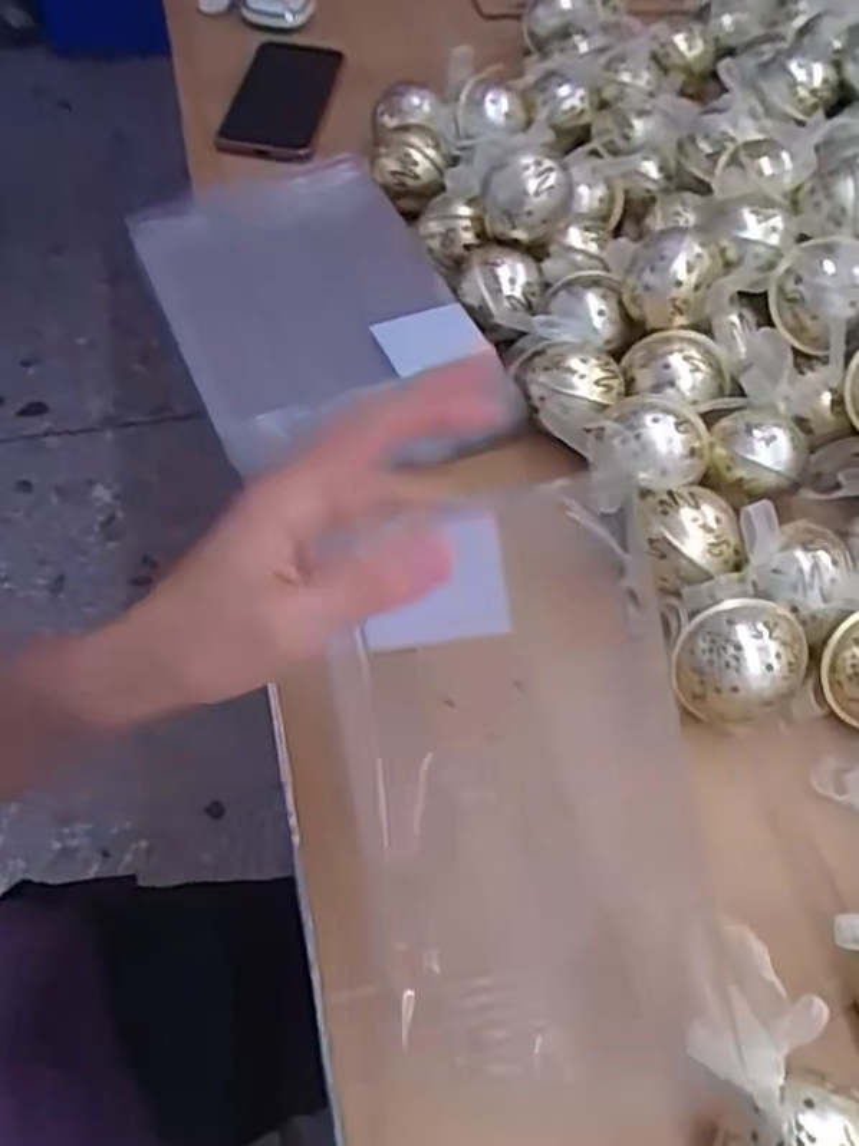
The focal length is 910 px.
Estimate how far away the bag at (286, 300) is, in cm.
55.5
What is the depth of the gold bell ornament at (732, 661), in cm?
41.6
